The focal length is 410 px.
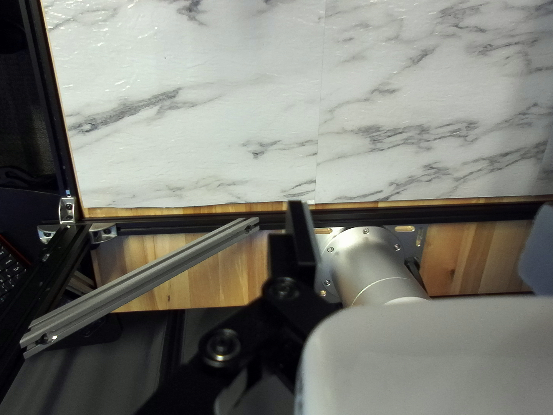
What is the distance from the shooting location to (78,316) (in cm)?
36.4

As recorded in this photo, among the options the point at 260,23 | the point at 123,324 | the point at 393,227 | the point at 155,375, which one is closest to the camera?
the point at 260,23

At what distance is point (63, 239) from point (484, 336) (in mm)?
499

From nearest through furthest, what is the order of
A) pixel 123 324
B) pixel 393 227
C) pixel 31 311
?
pixel 31 311
pixel 393 227
pixel 123 324

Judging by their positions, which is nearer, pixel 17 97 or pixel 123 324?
pixel 123 324

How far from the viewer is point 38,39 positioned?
0.430 meters

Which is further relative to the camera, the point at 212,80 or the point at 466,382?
the point at 212,80

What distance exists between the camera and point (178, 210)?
53.2 cm

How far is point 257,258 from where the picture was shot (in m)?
0.583

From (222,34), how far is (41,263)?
323 mm

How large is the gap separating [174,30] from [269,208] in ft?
0.807

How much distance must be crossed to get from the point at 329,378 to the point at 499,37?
549 millimetres

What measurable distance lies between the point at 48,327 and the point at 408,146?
17.94 inches

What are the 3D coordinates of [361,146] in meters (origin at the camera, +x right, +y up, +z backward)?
(0.109, 0.078, -0.529)

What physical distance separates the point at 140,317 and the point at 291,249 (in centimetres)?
103.9

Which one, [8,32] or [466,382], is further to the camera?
[8,32]

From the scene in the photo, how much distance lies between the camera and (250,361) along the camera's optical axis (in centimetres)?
9.4

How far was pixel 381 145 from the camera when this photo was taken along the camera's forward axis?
0.532m

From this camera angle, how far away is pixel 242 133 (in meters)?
0.501

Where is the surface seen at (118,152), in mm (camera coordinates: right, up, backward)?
(-195, 68, -491)

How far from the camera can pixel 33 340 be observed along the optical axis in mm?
332

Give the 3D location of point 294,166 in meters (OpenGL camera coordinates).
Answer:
(0.023, 0.052, -0.527)

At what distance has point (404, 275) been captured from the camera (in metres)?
0.469
